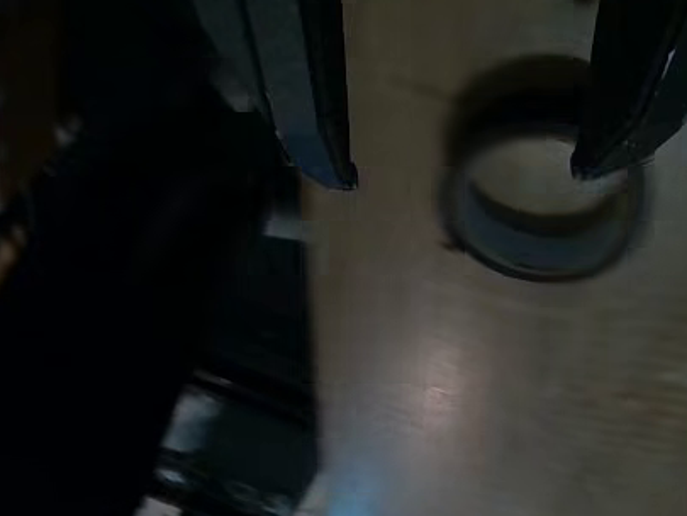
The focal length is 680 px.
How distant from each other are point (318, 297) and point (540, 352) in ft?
0.235

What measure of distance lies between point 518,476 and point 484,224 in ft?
0.488

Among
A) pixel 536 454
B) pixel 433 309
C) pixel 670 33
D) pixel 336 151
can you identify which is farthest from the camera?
pixel 536 454

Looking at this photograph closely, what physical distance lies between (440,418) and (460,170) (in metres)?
0.125

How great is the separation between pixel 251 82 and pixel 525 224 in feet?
0.323

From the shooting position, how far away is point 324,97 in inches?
3.33

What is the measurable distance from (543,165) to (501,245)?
2.6 centimetres

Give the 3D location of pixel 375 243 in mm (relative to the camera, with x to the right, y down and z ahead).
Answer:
(9, -4, 188)

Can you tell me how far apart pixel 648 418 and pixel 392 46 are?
15.3 centimetres

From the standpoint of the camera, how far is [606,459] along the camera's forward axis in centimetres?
24.2

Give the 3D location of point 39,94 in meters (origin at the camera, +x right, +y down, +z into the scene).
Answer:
(-0.430, -0.233, 1.002)

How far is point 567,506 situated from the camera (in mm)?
281

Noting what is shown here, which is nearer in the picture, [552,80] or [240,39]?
[240,39]

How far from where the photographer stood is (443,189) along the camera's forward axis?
0.164 meters

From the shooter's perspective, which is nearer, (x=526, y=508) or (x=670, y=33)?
(x=670, y=33)

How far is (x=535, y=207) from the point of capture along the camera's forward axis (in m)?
0.159

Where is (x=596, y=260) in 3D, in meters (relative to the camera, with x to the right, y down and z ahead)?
(0.063, 0.001, 0.163)

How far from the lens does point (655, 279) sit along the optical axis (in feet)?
0.546

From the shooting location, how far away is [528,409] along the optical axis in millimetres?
232

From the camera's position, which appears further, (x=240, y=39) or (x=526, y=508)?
(x=526, y=508)

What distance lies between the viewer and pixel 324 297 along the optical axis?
8.45 inches

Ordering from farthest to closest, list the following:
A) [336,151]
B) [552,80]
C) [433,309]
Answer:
[433,309] > [552,80] > [336,151]

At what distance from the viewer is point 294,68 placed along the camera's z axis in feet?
0.261
